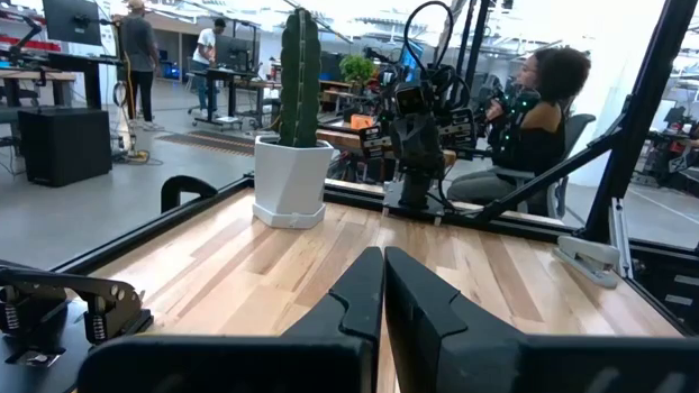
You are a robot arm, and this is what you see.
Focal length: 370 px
**Question:** How much more depth does the point at 620,56 have than the point at 79,222 in metres?
**Answer:** Estimated 1.82 m.

**Question:** Next, the distance between the point at 62,200 and the point at 127,134. In metres, please.
**Answer:** Best guess: 1.41 m.

**Question:** closer to camera: the point at 53,153 or the point at 575,18?
**Answer:** The point at 53,153 is the nearer one.

**Question:** For the point at 62,200 and the point at 127,134, which is farther from the camera?
**Answer:** The more distant is the point at 127,134.

**Question:** What is the Euclidean distance between the point at 414,156 and the point at 620,56 in metres?
**Answer:** 4.99 m

**Question:** So how far is the point at 575,18 from the point at 53,153 in metres?
**Answer:** My estimate is 5.63 m.

**Question:** how far away is the point at 414,156 from the camera in this shot
In metres, please.
**Answer:** It's roughly 0.71 m from the lens.

